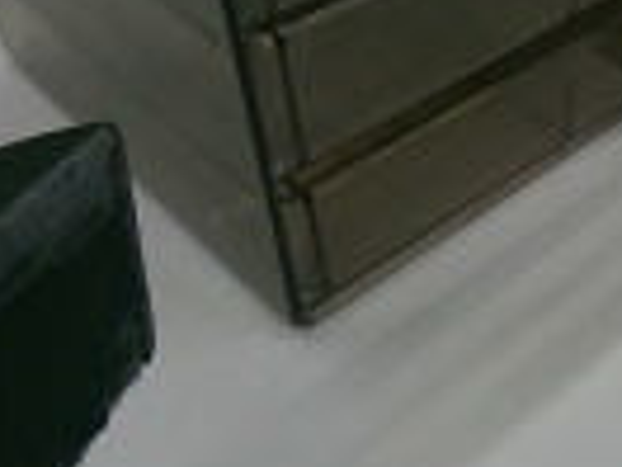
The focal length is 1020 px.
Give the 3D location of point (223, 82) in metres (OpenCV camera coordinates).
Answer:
(-0.014, -0.025, 0.177)

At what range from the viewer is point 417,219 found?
217 millimetres

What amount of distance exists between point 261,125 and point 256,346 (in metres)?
0.054

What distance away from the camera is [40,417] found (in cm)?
8.0

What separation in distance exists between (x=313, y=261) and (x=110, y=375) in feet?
0.378

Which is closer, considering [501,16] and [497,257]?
[501,16]

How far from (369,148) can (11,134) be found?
0.113m

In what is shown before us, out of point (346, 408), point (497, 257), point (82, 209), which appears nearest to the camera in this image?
point (82, 209)

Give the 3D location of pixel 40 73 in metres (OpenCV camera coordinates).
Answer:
(-0.064, -0.039, 0.270)

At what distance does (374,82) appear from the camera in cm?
18.9

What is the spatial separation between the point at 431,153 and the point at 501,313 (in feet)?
0.119

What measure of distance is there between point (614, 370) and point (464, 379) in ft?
0.097

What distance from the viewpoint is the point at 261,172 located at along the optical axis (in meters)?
0.184

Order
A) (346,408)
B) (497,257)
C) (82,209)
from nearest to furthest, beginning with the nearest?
(82,209) < (346,408) < (497,257)

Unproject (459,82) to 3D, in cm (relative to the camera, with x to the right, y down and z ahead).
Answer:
(3.0, -3.0, 20.3)

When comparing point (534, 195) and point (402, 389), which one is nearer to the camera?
point (402, 389)

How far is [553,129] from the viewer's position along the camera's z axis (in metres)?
0.230

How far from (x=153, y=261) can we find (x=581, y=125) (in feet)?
0.333

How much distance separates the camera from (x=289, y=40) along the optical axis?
0.173m

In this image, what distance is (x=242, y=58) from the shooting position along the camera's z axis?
0.555 ft

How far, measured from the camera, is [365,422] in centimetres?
19.6

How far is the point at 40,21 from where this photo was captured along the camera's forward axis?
0.247 meters

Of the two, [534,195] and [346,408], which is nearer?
[346,408]
